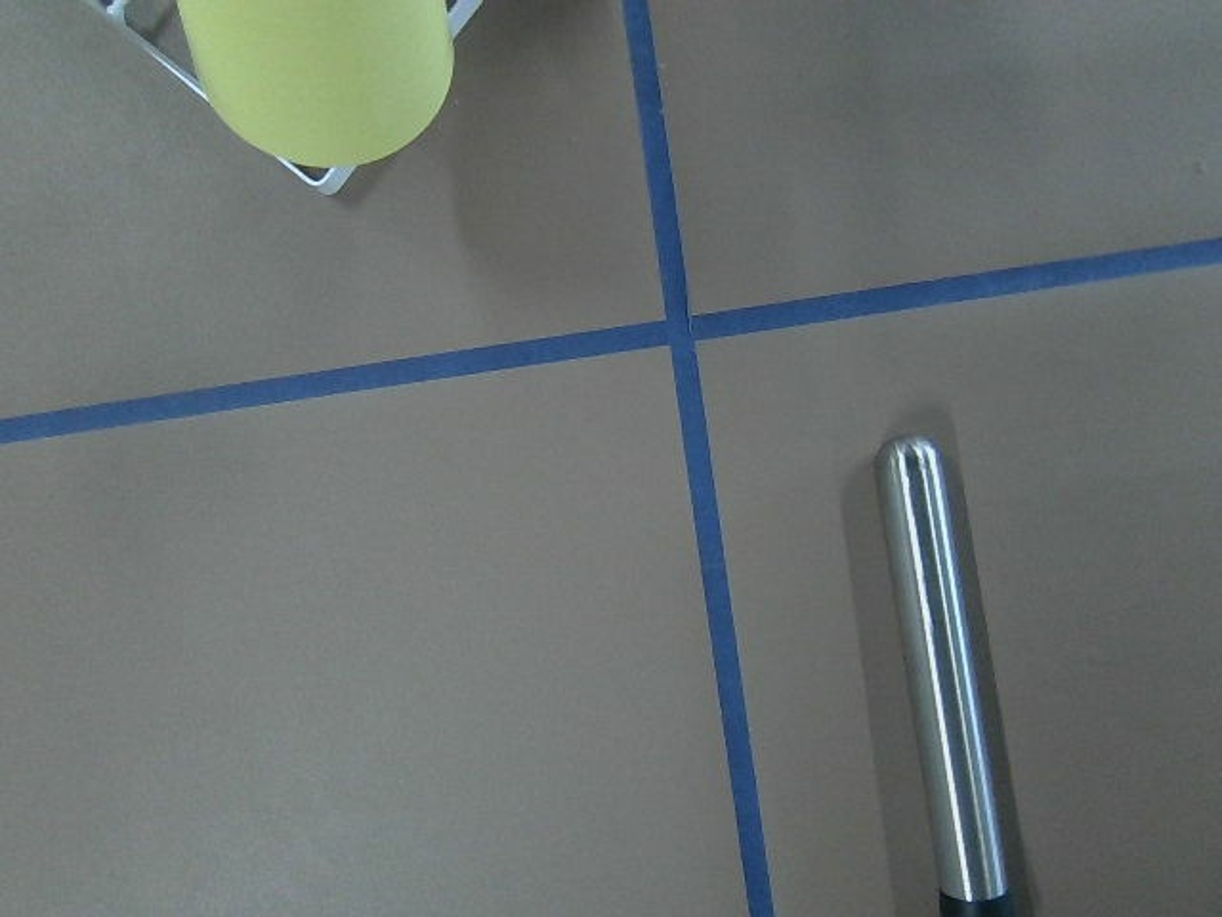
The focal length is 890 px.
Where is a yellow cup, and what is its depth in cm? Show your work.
Position in the image: (319, 81)
Edge pixels: (203, 83), (449, 83)
Span in the image = 449 − 203 = 246 px
Physical span ≈ 6.8 cm
Distance from the camera = focal length × physical span ÷ span in the image = 890 × 6.8 ÷ 246 = 24.6 cm
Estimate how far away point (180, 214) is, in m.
0.349
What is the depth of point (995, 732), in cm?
35.0
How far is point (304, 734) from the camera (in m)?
0.356
